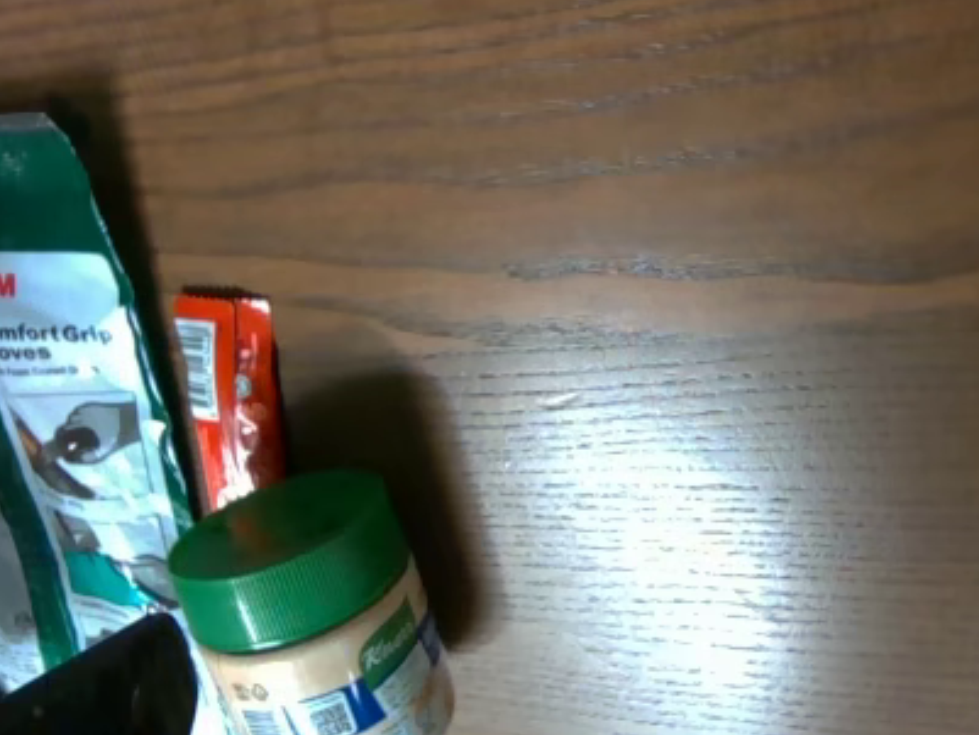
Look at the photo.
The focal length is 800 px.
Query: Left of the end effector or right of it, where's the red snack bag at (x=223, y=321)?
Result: left
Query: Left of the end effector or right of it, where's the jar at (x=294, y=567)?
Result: left
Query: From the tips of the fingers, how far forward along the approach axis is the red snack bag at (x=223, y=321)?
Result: 16.4 cm
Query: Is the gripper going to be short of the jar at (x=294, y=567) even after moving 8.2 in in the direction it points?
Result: no
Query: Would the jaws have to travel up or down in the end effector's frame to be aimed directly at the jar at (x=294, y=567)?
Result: down
